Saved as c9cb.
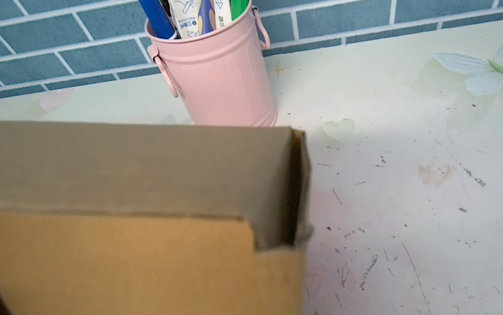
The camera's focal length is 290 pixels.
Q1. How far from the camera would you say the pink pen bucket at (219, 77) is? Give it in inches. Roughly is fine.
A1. approximately 11 in

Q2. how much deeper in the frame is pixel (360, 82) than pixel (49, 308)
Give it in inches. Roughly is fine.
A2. approximately 8 in

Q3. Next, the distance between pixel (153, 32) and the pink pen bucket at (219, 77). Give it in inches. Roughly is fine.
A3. approximately 3 in

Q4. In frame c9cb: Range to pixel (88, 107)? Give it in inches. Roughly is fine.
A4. approximately 18 in

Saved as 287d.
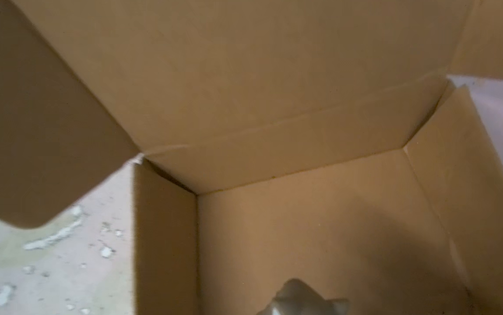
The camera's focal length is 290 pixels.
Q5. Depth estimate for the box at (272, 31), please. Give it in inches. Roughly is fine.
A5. approximately 4 in

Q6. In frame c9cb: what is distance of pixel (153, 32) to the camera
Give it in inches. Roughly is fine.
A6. approximately 11 in

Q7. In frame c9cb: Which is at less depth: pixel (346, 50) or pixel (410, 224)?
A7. pixel (410, 224)

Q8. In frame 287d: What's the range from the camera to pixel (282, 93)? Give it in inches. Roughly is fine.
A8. approximately 5 in

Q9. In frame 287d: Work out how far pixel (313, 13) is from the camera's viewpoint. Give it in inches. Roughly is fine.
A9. approximately 4 in

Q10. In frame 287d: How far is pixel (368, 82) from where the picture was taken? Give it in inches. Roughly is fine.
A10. approximately 5 in

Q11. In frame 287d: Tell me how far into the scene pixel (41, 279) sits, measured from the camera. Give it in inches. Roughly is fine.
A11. approximately 7 in

